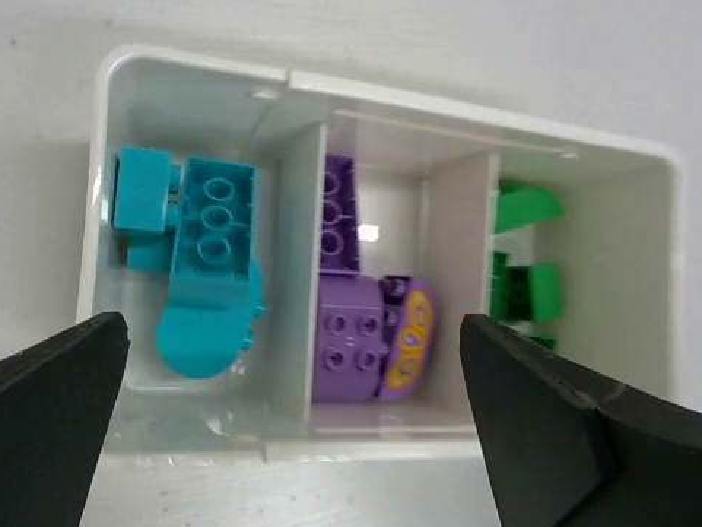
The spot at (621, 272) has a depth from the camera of 300 millimeters.
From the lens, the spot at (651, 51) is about 410 millimeters away.
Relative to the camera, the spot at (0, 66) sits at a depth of 255 millimeters.
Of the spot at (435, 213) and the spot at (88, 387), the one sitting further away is the spot at (435, 213).
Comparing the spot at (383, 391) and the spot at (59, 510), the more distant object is the spot at (383, 391).
